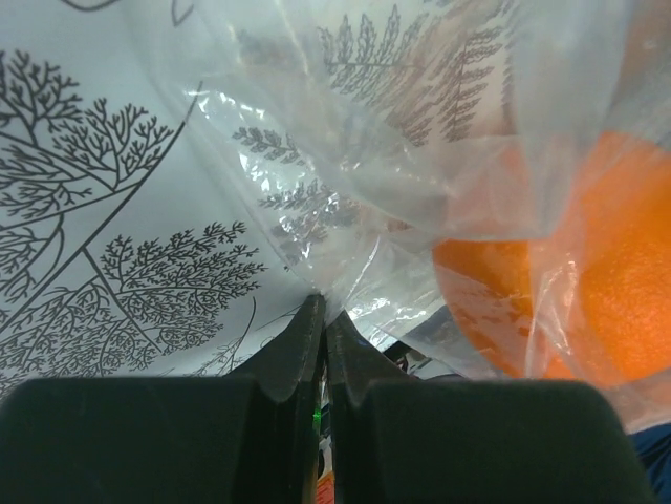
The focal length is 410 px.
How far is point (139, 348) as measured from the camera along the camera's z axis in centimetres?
11.5

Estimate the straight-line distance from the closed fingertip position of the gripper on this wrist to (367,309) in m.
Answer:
0.019

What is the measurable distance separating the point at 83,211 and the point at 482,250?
10.1 cm

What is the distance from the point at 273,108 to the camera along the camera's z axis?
0.255ft

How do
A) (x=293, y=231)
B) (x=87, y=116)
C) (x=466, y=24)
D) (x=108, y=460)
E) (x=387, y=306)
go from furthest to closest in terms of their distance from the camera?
(x=387, y=306) → (x=293, y=231) → (x=466, y=24) → (x=87, y=116) → (x=108, y=460)

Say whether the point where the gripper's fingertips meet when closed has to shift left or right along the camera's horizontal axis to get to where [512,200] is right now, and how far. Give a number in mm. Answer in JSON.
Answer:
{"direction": "right", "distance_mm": 54}

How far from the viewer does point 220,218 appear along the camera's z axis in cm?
9.3

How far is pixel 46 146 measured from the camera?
6.2 cm

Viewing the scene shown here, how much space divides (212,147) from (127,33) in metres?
0.024

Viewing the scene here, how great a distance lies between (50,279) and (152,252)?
2.0cm

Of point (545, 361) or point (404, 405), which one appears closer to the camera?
point (404, 405)

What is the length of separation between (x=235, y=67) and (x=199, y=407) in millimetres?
56

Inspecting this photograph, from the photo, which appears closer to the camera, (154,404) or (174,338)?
(154,404)

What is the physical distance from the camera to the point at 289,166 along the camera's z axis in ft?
0.300

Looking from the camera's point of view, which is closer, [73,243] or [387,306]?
[73,243]

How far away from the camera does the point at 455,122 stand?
11.1 centimetres

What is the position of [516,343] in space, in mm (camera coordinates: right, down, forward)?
(54, 25, 117)

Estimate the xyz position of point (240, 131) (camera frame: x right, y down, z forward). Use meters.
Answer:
(-0.016, -0.023, 0.078)

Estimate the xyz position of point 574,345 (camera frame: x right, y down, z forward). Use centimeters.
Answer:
(6.4, 2.3, 10.6)

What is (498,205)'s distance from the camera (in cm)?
11.8

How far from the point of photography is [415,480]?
29 millimetres

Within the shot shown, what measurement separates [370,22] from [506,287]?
7.7 centimetres

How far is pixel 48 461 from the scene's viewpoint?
0.097ft

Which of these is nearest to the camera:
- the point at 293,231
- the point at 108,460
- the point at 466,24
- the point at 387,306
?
the point at 108,460

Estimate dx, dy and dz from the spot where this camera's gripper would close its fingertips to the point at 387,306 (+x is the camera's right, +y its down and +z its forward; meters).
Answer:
(0.025, 0.001, 0.011)
